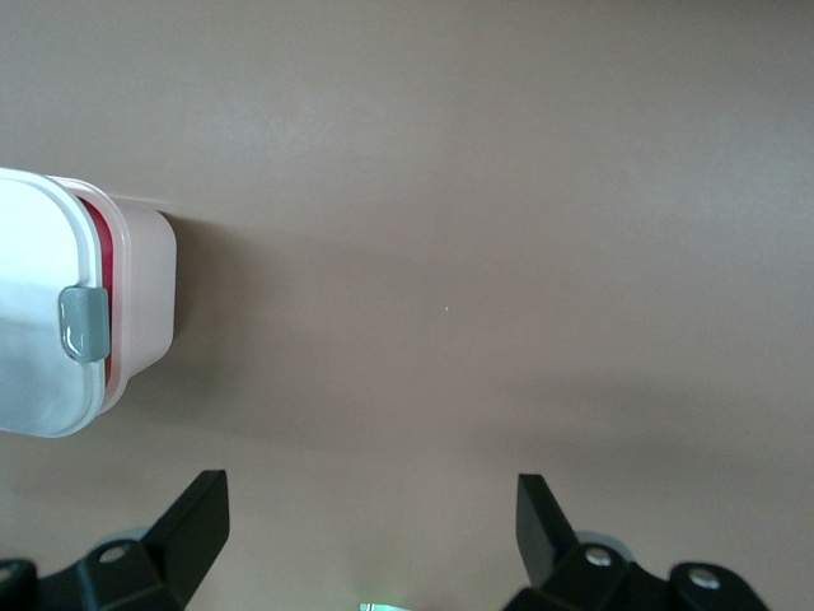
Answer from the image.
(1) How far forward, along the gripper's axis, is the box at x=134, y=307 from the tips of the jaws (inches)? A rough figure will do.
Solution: around 13 in
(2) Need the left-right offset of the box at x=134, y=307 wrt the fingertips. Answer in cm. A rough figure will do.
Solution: left by 26 cm
